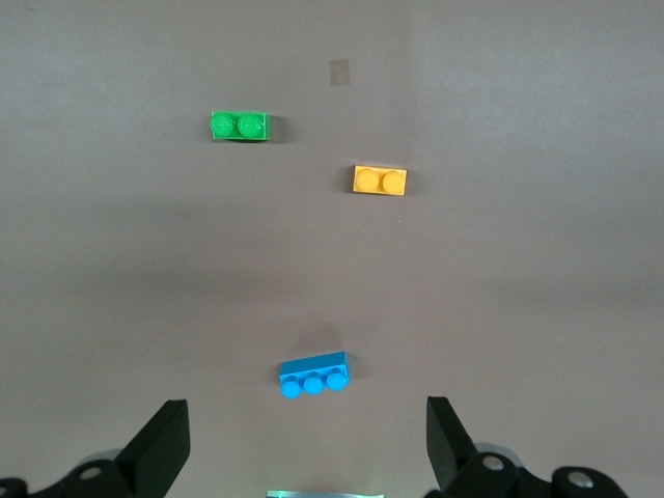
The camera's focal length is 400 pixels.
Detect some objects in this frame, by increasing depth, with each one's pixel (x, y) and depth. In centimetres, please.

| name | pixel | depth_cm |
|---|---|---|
| green toy brick | [245, 126] | 46.5 |
| yellow toy brick | [367, 178] | 48.0 |
| blue toy brick | [310, 375] | 55.6 |

